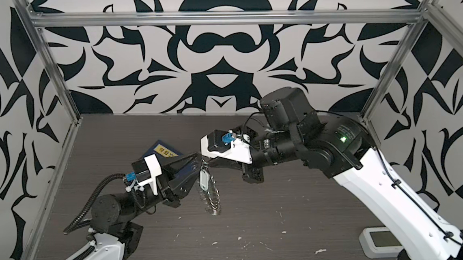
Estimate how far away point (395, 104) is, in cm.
110.7
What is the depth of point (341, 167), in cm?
43.7
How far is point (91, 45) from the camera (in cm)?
103.5
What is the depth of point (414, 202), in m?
0.429
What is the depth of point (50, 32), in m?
0.998
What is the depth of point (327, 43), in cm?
103.7
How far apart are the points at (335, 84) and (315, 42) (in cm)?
21.7
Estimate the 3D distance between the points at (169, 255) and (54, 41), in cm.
78.1
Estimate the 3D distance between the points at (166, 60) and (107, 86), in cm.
25.8
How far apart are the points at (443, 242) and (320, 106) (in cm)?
89.7
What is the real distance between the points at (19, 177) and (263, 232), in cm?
76.0
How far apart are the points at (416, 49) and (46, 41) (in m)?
1.215
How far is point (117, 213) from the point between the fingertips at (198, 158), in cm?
19.0
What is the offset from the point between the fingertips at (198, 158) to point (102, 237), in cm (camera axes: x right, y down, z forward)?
-18.5, 15.1, -3.6
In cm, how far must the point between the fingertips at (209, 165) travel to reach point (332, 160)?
25.3
